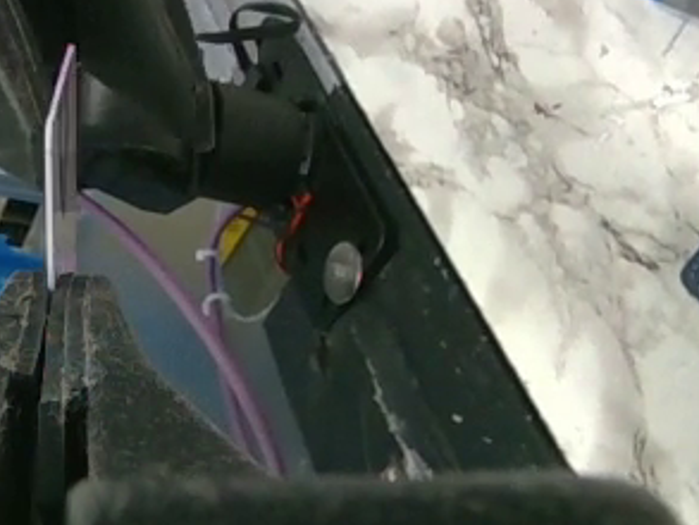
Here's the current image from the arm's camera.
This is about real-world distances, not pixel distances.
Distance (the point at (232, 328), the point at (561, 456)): 25.5 centimetres
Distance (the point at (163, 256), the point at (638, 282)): 38.1 centimetres
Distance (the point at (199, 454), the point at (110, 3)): 14.2 centimetres
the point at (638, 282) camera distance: 38.2 centimetres
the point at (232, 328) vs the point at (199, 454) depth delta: 52.8 centimetres
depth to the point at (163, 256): 69.3 centimetres
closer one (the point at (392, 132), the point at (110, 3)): the point at (110, 3)
